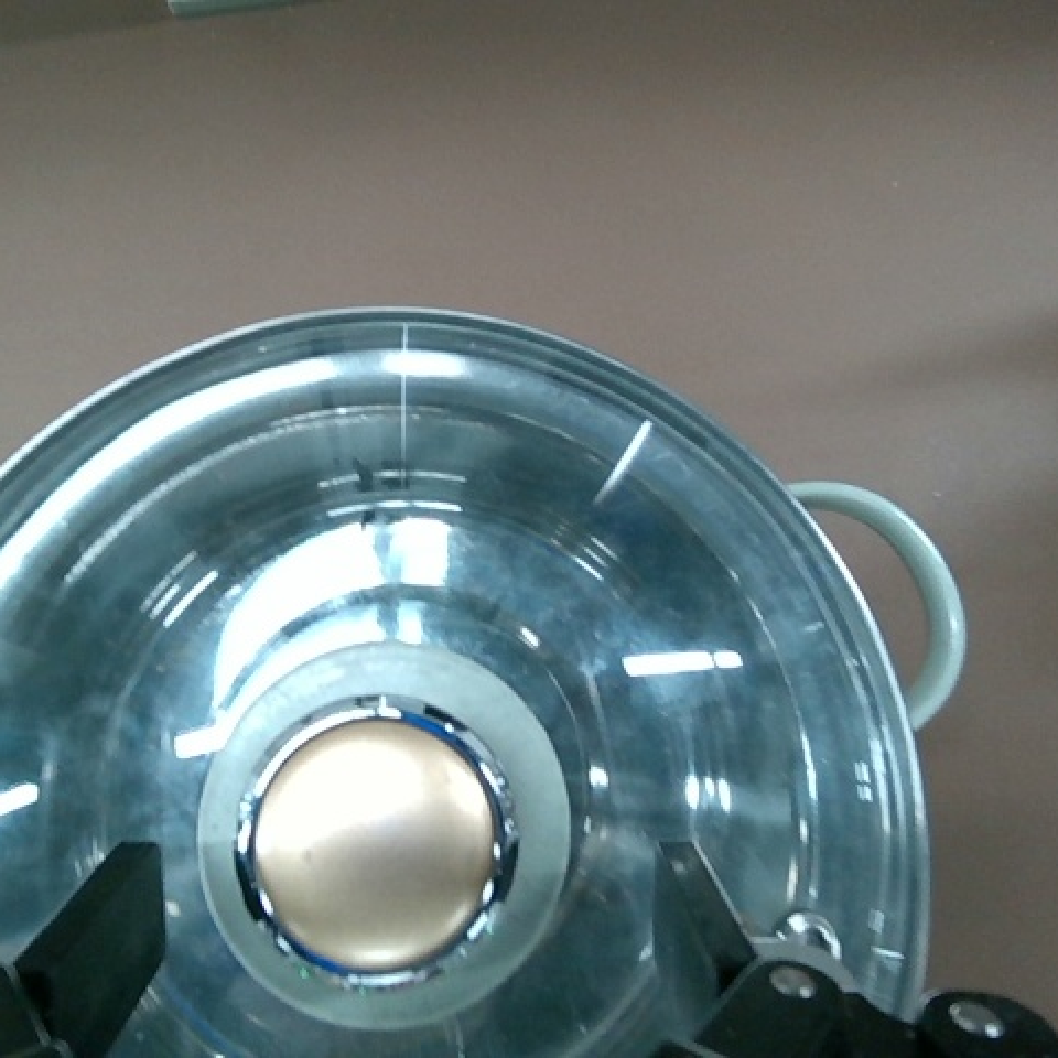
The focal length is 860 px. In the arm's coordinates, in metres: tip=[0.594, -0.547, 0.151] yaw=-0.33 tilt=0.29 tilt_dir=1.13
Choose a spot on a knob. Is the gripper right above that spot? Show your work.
Knob: at (378, 832)
Going straight down, the gripper lands at: (409, 861)
Error right in the picture ~ -0.005 m
Error up in the picture ~ 0.008 m
Picture right, in the arm's axes = (cos(yaw), sin(yaw)) = (cos(-0.33), sin(-0.33)) = (0.946, -0.324)
Picture up, in the arm's axes = (-sin(yaw), cos(yaw)) = (0.324, 0.946)
Move = error right * picture right + error up * picture up = -0.005 * (0.946, -0.324) + 0.008 * (0.324, 0.946) = (-0.002, 0.009) m
Goal = tip + move = (0.594, -0.547) + (-0.002, 0.009) = (0.592, -0.538) m
Distance to move = sqrt((-0.002)**2 + 0.009**2) = 0.009 m
Lined up (within 0.02 m)? 0.009 < 0.02, so yes
